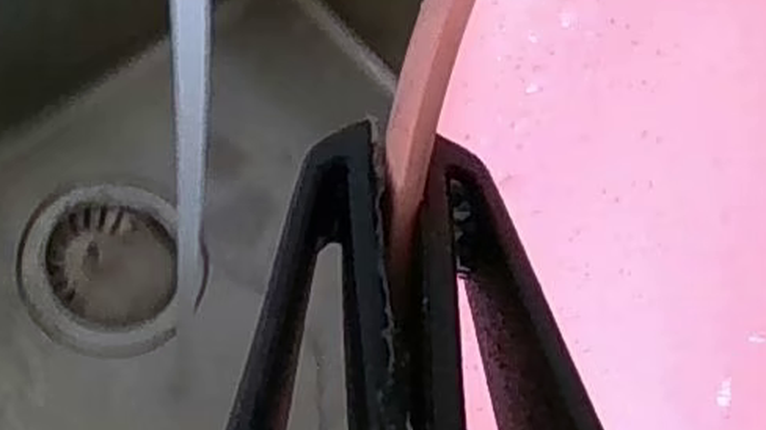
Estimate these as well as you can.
| depth reading for the drain strainer | 25.4 inches |
| width across the drain strainer | 3.8 inches |
